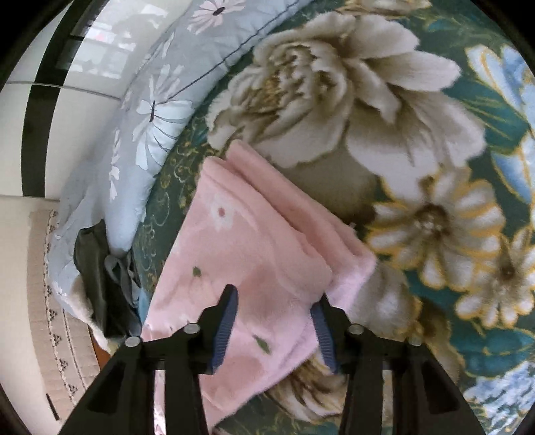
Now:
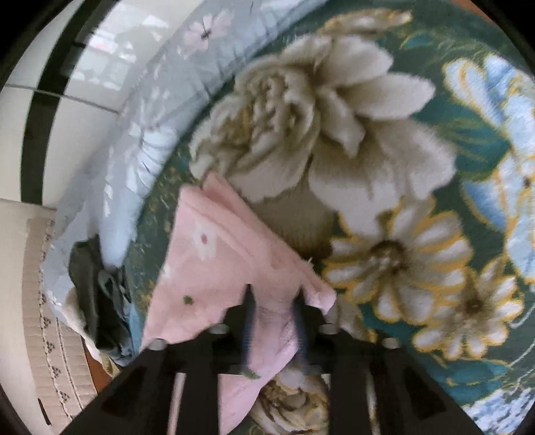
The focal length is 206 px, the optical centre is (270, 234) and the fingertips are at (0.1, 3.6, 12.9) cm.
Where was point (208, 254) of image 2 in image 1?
[224, 227]
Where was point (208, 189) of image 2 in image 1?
[232, 157]
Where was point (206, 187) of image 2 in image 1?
[229, 156]
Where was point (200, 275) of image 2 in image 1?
[215, 245]
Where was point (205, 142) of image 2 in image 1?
[225, 113]
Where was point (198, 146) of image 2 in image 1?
[215, 117]
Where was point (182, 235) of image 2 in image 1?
[203, 206]
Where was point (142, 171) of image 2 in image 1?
[154, 147]
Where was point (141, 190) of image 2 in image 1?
[151, 167]
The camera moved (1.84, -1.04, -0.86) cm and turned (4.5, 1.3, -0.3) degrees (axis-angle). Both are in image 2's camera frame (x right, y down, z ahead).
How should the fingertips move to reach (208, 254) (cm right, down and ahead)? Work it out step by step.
In image 1: (224, 227)
Lens distortion: too large to triangulate
Estimated depth ≈ 14.4 cm
Right of the camera ≈ -4.5 cm
Down from the camera ≈ 1.5 cm
Offset = (right, down, depth) - fingertips = (-4.5, 1.5, 14.4) - (0.1, 3.6, 12.9) = (-4.6, -2.1, 1.5) cm
Between the fingers? no
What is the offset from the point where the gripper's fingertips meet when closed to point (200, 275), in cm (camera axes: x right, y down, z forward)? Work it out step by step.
In image 1: (215, 245)
Lens distortion: too large to triangulate
Estimated depth ≈ 14.9 cm
Right of the camera ≈ -5.4 cm
Down from the camera ≈ 3.1 cm
Offset = (right, down, depth) - fingertips = (-5.4, 3.1, 14.9) - (0.1, 3.6, 12.9) = (-5.5, -0.5, 2.0) cm
Between the fingers? no
